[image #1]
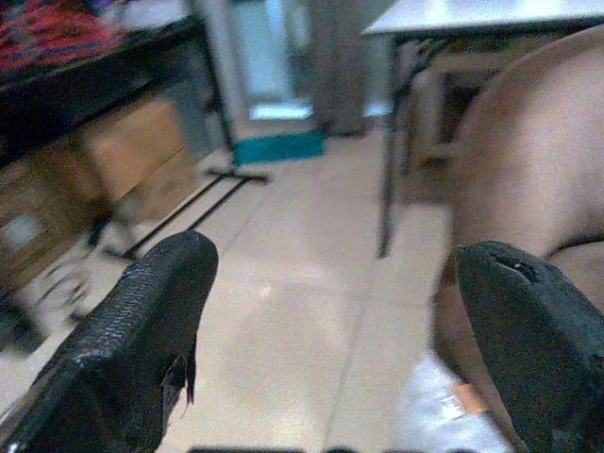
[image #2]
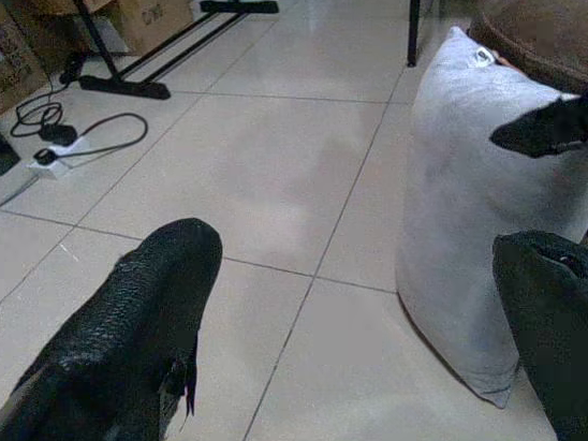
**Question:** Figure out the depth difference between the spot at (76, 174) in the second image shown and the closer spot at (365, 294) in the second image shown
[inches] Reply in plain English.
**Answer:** That's about 14.7 inches.

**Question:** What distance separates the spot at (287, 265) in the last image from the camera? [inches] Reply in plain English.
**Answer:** The depth is 31.2 inches.

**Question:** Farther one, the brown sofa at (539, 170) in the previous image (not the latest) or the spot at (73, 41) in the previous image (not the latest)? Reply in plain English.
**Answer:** The spot at (73, 41) in the previous image (not the latest), by depth.

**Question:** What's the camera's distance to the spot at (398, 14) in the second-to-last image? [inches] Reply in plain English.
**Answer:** The camera is 38.3 inches from the spot at (398, 14) in the second-to-last image.

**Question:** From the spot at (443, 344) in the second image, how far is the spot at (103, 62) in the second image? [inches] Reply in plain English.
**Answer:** 57.9 inches

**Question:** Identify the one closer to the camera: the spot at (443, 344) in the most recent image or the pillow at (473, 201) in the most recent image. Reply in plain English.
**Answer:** That's the pillow at (473, 201) in the most recent image.

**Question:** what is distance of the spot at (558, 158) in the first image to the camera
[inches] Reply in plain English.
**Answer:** Depth: 23.5 inches.

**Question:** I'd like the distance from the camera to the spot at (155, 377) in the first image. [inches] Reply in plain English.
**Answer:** 2.5 inches from the camera.

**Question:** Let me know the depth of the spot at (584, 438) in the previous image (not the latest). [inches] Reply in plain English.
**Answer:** Estimated at 2.6 inches.

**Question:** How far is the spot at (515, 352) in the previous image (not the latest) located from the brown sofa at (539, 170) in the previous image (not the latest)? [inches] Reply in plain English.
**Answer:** I get 23.8 inches.

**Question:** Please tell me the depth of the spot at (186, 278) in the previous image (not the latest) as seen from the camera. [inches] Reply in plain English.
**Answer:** Somewhere near 3.1 inches.

